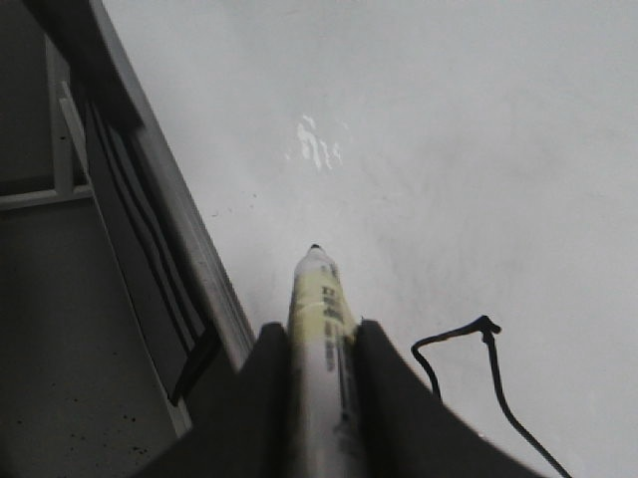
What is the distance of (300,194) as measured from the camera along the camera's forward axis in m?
0.31

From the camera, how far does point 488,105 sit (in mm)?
278

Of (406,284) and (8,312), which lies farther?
(8,312)

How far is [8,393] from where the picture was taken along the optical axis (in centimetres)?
100.3

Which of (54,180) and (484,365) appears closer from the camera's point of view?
(484,365)

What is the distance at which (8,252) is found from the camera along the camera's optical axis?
3.776ft

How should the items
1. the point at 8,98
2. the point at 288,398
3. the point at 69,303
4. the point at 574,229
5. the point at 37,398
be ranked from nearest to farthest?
the point at 288,398 < the point at 574,229 < the point at 8,98 < the point at 37,398 < the point at 69,303

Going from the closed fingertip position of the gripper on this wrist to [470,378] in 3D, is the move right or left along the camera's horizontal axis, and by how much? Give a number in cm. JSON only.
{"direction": "right", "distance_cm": 7.5}

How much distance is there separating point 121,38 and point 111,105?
305mm

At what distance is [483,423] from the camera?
245mm

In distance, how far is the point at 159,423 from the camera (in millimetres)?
1061

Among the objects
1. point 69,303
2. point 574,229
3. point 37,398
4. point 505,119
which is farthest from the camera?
point 69,303

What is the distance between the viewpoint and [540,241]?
0.25 meters

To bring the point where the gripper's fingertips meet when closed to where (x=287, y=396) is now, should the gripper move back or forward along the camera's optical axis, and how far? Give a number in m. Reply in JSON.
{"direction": "back", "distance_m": 0.028}

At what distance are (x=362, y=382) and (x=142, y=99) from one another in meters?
0.34

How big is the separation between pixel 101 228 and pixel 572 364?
121.8cm

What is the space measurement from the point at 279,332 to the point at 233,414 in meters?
0.03

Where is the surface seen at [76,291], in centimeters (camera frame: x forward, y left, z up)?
(115.2, 57.7, -14.7)

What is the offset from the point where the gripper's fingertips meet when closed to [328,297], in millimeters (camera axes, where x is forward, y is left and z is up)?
(7, -1, 14)

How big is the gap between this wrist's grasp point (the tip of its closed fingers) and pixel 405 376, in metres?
0.03

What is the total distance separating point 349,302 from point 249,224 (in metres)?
0.09

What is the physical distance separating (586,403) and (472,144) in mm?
143

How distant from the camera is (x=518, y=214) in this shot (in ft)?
0.85

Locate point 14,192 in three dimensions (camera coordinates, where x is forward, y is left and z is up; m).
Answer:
(1.139, 0.714, 0.083)

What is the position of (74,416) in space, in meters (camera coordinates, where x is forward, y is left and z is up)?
(1.019, 0.514, -0.390)

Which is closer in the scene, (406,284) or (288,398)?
(288,398)

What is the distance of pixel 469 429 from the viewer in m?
0.07
